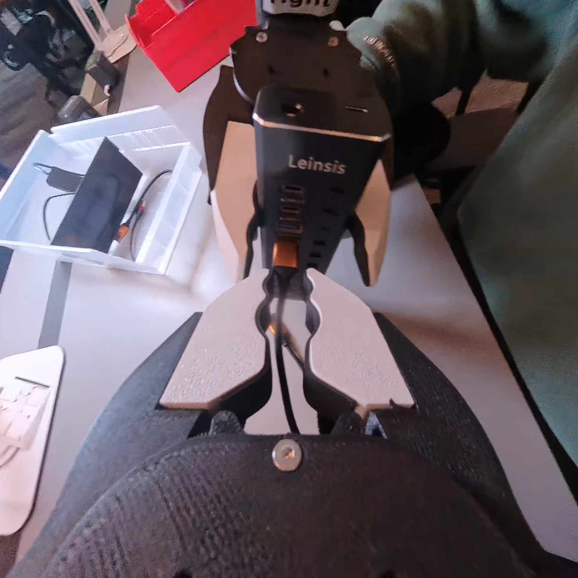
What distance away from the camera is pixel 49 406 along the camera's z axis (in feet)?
1.114

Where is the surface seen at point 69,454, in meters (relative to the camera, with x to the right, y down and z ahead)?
(-0.279, 0.211, 0.309)

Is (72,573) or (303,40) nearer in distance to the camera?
(72,573)

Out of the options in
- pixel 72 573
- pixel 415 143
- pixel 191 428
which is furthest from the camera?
pixel 415 143

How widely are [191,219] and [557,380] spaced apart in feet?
1.420

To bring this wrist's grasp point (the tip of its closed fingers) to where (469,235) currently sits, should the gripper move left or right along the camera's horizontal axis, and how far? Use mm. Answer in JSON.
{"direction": "right", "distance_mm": 172}

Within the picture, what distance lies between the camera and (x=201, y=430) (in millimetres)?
62

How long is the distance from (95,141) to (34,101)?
169.28 inches

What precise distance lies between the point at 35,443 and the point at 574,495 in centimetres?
56.7

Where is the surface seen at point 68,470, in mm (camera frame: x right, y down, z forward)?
(-274, 226, 302)

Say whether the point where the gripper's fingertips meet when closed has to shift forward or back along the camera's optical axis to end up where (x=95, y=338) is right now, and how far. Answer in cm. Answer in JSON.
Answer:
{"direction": "forward", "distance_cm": 21.7}

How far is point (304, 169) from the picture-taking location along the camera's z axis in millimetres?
102

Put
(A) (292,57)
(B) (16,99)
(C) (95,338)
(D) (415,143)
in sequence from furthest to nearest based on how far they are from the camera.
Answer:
(B) (16,99) > (C) (95,338) > (D) (415,143) > (A) (292,57)

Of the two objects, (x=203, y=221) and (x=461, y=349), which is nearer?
(x=461, y=349)

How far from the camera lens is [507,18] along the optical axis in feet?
0.666

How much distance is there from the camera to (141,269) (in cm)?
35.3

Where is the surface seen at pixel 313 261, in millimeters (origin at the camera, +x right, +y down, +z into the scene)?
(17, -19, 164)

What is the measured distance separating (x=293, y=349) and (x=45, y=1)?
4203 mm

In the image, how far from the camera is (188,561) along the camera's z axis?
3.7 centimetres

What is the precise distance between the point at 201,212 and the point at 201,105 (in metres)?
0.317

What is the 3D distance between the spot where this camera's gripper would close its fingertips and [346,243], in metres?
0.161

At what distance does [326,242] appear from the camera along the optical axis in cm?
14.5

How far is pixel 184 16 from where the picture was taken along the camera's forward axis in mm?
479

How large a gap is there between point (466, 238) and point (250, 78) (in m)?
0.230

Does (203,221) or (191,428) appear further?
(203,221)

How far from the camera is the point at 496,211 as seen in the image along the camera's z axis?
0.201 m

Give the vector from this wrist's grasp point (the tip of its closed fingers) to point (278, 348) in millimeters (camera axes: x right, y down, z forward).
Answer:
(-7, 49, 20)
